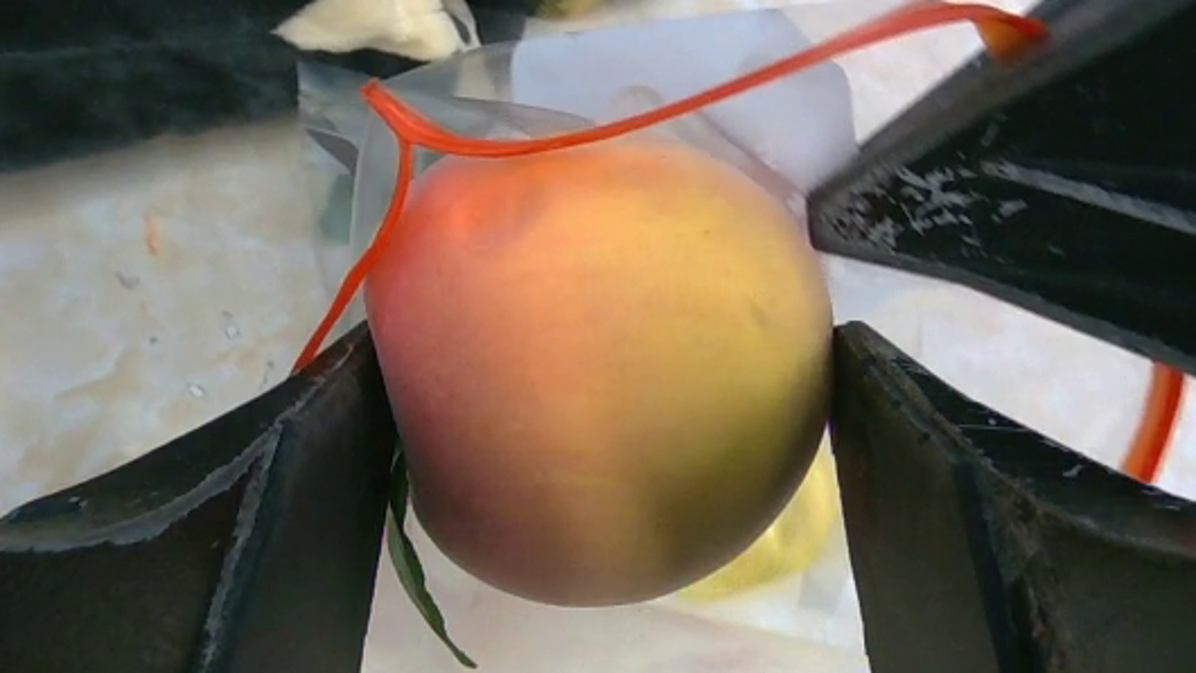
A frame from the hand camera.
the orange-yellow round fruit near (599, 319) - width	0.062 m
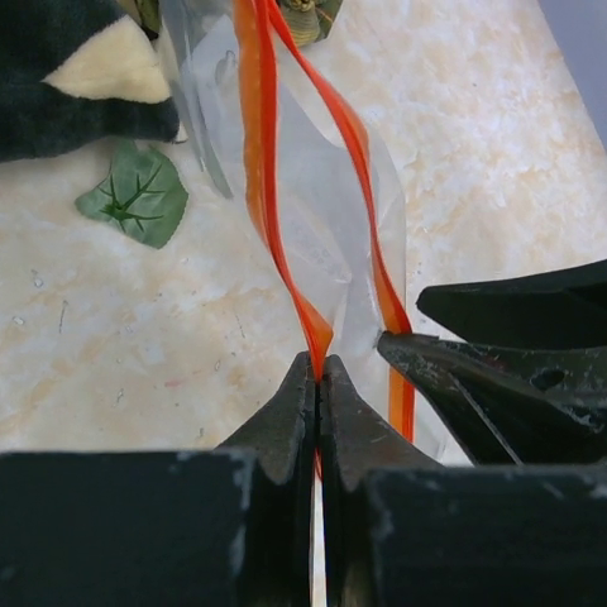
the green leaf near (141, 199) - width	0.051 m
